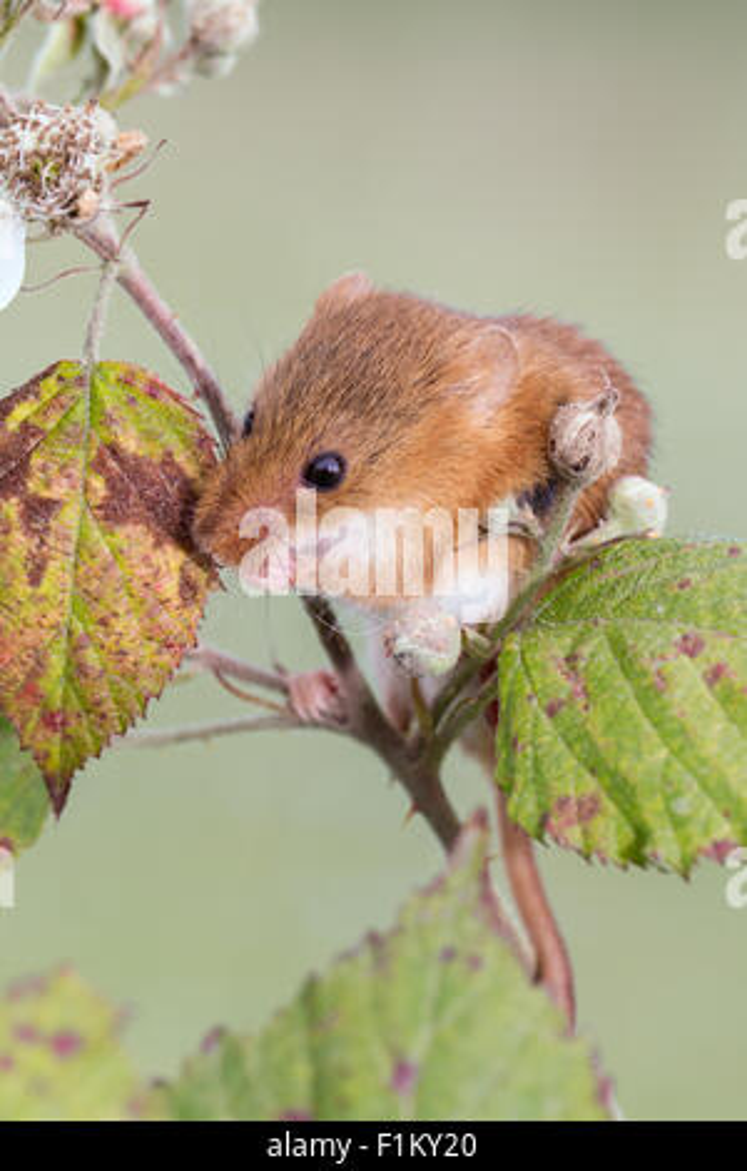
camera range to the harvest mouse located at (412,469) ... 23.2 centimetres
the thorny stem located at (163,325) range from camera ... 17.9 centimetres
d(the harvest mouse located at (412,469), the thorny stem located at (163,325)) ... 5.7 centimetres
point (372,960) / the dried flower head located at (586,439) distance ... 5.2 centimetres
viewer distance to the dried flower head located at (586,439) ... 17.5 centimetres
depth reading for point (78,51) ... 18.7 centimetres
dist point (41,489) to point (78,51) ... 3.9 centimetres
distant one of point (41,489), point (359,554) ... Point (359,554)
